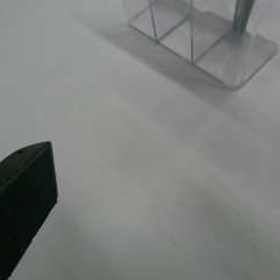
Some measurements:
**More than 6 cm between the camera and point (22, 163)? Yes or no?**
yes

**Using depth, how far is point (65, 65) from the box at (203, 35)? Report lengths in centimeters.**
12.7 cm

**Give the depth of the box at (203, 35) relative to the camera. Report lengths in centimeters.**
17.0 cm

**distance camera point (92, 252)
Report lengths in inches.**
6.1 in

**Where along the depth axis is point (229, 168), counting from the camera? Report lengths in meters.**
0.162 m

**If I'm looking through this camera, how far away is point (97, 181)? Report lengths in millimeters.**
176 mm

